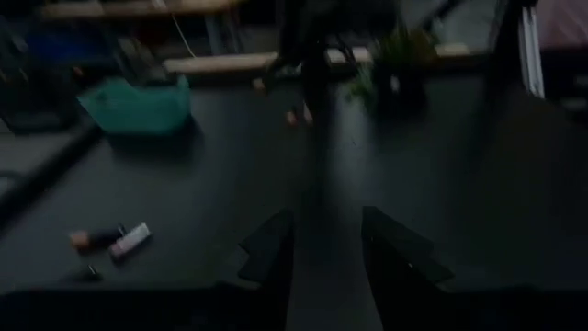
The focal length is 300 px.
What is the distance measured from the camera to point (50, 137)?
7.567ft

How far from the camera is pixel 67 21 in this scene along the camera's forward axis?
265.4 centimetres

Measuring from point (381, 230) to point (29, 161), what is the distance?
2.717 metres

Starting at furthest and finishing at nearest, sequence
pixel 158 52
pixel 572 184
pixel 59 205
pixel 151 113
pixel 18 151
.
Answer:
pixel 158 52, pixel 18 151, pixel 151 113, pixel 59 205, pixel 572 184

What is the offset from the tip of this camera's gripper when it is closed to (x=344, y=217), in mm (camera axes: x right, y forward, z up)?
(40, 193, -31)

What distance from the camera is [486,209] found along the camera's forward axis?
29.5 cm

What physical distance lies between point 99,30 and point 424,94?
3276 millimetres

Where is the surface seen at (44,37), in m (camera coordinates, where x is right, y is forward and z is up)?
(-2.241, 2.626, 1.166)

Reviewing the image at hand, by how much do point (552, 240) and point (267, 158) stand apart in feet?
1.005

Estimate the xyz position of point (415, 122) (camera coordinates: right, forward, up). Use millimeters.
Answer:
(176, 437, 67)

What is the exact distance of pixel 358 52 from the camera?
0.645 meters

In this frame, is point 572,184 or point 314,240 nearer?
point 314,240

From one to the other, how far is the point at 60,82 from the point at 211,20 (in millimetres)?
1293

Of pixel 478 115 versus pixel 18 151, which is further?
pixel 18 151

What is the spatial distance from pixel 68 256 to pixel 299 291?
0.234 m

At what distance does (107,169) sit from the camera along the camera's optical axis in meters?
0.407

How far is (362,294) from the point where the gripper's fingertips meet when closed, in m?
0.157

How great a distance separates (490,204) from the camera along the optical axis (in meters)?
0.299

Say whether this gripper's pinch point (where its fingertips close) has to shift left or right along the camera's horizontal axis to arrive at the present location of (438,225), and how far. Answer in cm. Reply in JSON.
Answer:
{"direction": "right", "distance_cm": 12.6}

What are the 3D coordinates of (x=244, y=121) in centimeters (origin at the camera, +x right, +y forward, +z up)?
(-8.3, 48.4, 7.5)

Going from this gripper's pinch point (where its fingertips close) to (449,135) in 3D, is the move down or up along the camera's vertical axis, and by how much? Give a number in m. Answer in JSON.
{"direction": "up", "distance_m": 0.063}

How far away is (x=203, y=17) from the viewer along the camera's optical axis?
8.713ft

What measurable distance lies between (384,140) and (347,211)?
14.7 centimetres

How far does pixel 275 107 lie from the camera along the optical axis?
51.7cm

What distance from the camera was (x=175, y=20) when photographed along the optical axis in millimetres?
2686

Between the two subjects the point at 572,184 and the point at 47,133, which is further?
the point at 47,133

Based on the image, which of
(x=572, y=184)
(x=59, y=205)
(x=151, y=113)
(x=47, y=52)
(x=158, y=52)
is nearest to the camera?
(x=572, y=184)
